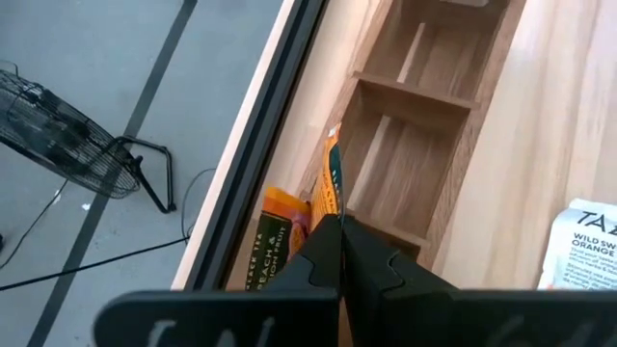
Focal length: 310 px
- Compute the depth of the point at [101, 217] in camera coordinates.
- 123 centimetres.
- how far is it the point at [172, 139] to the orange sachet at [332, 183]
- 129 centimetres.
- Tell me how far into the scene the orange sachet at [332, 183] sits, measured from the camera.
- 11 centimetres.
